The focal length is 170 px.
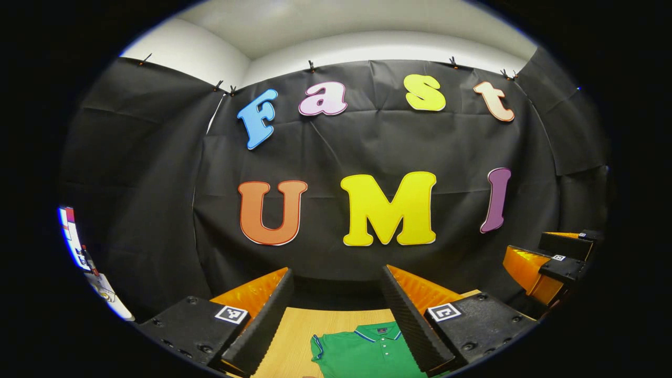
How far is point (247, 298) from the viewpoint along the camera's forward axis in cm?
7.7
